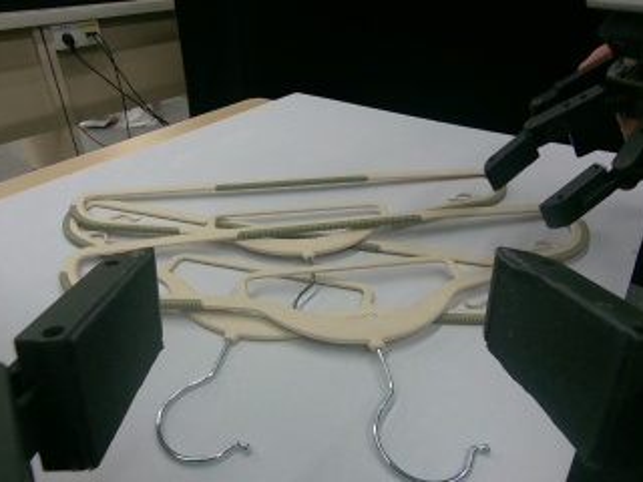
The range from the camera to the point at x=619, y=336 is 6.8 centimetres.
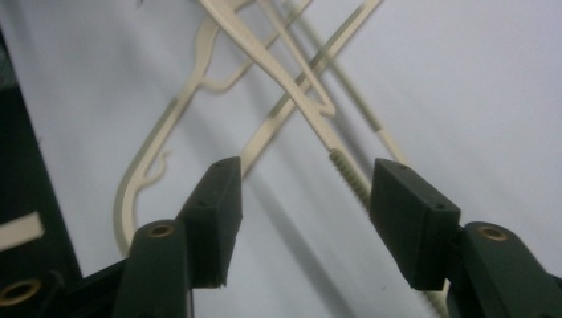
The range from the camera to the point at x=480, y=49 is 28.0 centimetres.
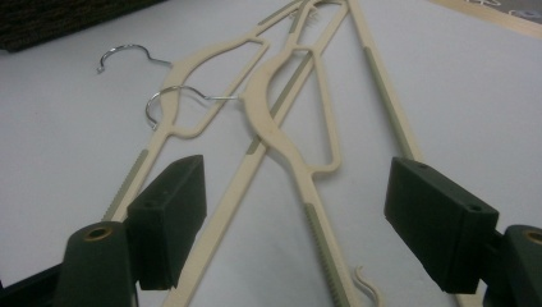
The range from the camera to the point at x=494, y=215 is 6.6 centimetres.
